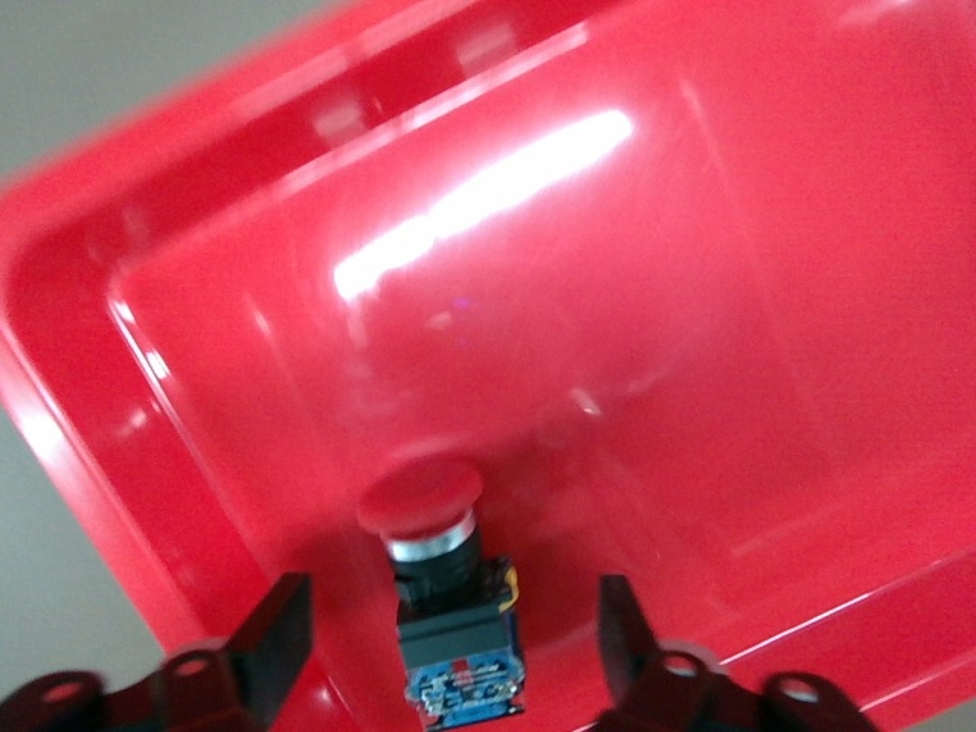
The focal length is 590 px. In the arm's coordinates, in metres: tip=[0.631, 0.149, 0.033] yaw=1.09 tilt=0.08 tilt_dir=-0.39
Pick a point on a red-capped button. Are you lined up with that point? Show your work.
Red-capped button: pixel (435, 586)
Spot straight below the gripper: (456, 588)
Error right in the picture ≈ -0.006 m
Error up in the picture ≈ 0.000 m
Picture right, in the arm's axes = (cos(yaw), sin(yaw)) = (cos(1.09), sin(1.09)) = (0.462, 0.887)
Picture up, in the arm's axes = (-sin(yaw), cos(yaw)) = (-0.887, 0.462)
Move = error right × picture right + error up × picture up = -0.006 × (0.462, 0.887) + 0.000 × (-0.887, 0.462) = (-0.003, -0.005) m
New position = tip + move = (0.631, 0.149) + (-0.003, -0.005) = (0.628, 0.144) m
Distance to move = √((-0.003)² + (-0.005)²) = 0.006 m
Lined up (within 0.02 m)? 0.006 < 0.02, so yes
